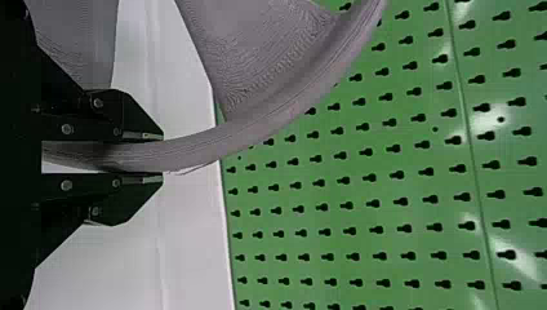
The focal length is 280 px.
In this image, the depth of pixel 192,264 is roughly 51.6 centimetres.
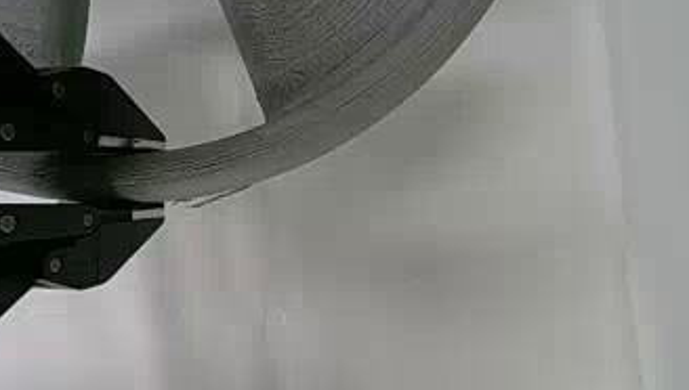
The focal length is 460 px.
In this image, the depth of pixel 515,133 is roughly 32.8 centimetres.
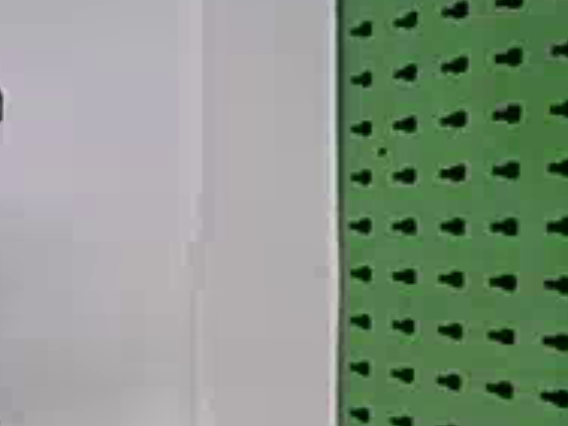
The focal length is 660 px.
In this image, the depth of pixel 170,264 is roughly 50.5 centimetres.
